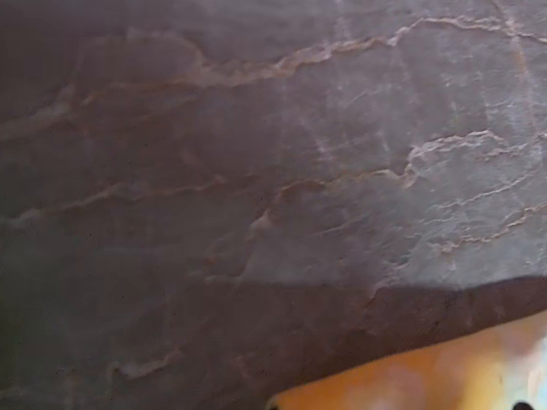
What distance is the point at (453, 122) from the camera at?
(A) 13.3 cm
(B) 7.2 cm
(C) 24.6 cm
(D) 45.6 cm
A

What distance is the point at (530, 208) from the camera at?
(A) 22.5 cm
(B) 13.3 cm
B

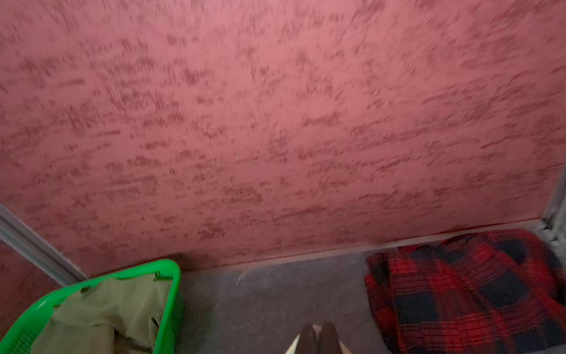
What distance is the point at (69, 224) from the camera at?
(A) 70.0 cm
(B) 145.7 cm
A

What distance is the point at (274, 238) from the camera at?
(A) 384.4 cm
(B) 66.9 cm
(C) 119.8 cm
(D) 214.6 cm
B

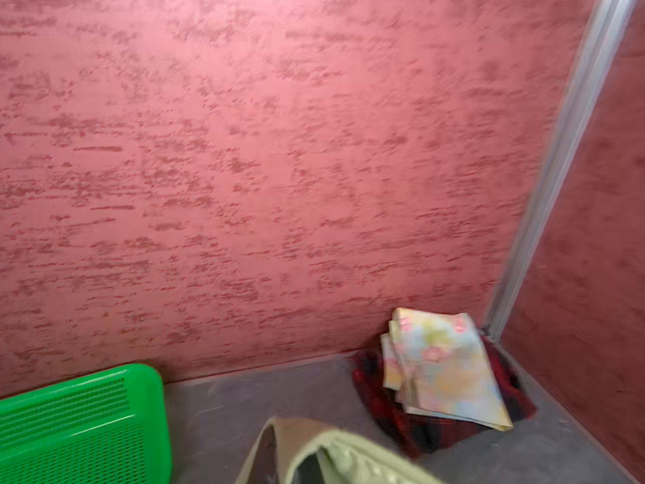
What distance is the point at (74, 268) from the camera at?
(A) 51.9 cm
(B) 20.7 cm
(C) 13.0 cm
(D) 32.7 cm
A

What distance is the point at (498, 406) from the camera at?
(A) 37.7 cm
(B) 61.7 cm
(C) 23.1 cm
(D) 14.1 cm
B

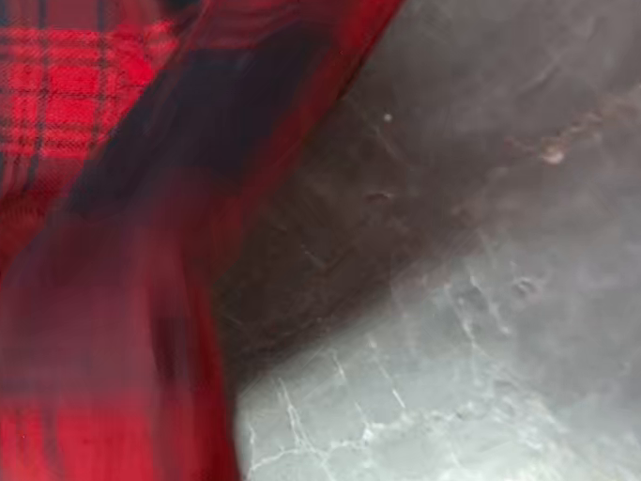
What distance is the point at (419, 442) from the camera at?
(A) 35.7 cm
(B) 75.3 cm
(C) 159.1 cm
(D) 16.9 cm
D

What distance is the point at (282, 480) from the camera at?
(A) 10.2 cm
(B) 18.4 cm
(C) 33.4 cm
B

